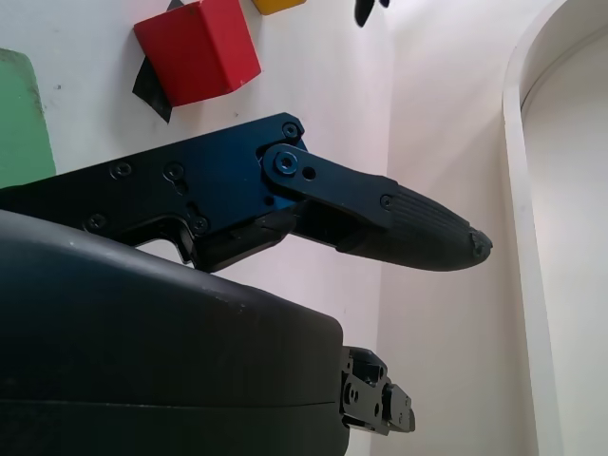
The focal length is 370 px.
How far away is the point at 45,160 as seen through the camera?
11.5 centimetres

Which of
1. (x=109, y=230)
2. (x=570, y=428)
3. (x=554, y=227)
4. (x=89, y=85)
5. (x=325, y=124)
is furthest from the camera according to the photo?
(x=554, y=227)

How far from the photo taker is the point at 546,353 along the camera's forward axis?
1.593ft

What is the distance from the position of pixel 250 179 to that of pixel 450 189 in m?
0.85

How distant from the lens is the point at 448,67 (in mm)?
1021

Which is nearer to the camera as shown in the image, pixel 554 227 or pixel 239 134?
pixel 239 134

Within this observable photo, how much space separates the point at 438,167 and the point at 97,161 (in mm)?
835

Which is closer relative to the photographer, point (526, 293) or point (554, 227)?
point (526, 293)

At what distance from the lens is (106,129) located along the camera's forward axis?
0.19m

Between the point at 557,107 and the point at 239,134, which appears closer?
the point at 239,134

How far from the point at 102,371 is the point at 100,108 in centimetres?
17.7

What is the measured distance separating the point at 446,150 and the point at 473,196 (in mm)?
146

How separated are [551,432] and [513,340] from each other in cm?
23.0

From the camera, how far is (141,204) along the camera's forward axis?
0.08 m

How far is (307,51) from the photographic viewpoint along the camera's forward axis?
1.405ft

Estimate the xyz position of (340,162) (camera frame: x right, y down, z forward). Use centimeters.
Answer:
(4.0, -9.2, 52.1)

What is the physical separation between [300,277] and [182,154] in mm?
319

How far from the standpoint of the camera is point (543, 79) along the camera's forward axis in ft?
3.12

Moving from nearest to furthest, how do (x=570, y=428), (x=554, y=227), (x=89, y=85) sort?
(x=89, y=85)
(x=570, y=428)
(x=554, y=227)

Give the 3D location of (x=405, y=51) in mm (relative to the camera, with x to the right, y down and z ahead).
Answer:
(272, -518, 1086)

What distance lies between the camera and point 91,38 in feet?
0.61

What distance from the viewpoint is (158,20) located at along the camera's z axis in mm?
200

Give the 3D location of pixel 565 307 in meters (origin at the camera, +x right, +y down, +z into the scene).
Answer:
(0.474, 0.147, 0.691)
